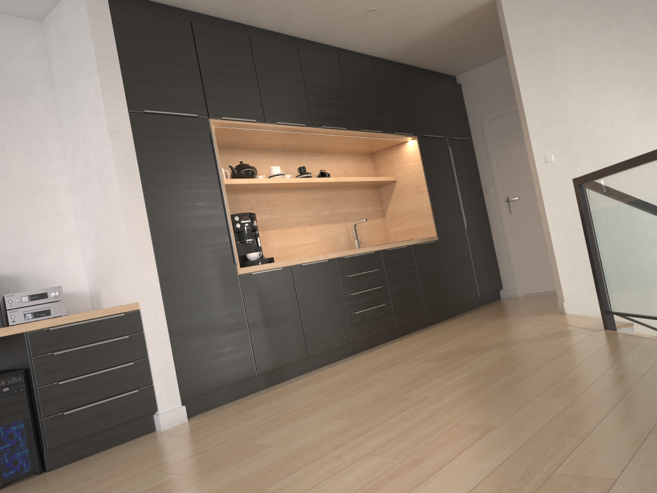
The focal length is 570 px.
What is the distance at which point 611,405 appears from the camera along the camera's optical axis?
7.21ft

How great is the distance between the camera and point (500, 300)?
6565mm

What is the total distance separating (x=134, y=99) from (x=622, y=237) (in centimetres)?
305

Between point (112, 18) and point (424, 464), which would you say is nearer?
point (424, 464)

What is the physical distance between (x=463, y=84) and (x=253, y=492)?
581 centimetres

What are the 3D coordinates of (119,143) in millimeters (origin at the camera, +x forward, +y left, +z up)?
(3372, 1242, 610)

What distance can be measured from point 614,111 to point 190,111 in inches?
136

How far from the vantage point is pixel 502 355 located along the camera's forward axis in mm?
3497

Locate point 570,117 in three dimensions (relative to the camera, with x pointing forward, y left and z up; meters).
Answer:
(4.72, -2.01, 1.07)

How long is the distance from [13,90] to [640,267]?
3.91 metres

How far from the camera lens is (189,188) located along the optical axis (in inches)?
145

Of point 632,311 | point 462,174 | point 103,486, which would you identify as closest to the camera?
point 103,486

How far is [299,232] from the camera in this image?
521 cm

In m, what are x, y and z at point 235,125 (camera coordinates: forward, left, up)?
(4.12, 0.67, 0.88)

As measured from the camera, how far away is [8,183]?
3452 millimetres

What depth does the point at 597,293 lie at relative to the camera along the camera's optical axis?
370 centimetres

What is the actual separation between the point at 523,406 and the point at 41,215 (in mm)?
2995

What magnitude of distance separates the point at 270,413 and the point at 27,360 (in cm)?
127

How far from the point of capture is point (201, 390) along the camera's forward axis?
350cm

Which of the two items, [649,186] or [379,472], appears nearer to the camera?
[379,472]

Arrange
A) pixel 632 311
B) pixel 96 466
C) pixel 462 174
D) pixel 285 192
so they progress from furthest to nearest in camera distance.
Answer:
pixel 462 174
pixel 285 192
pixel 632 311
pixel 96 466

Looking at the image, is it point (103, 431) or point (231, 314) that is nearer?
point (103, 431)

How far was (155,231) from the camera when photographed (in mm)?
3454
